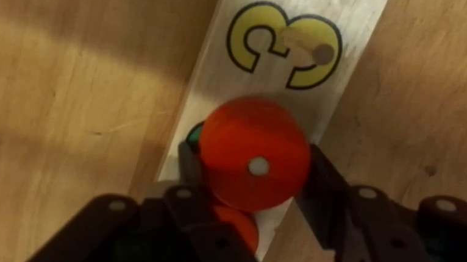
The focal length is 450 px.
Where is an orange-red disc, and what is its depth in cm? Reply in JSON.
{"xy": [242, 136], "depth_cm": 14.5}
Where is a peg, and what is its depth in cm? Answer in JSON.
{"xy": [258, 166], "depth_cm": 14.7}
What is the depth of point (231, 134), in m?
0.145
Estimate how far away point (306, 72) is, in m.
0.160
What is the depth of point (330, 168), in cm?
14.4
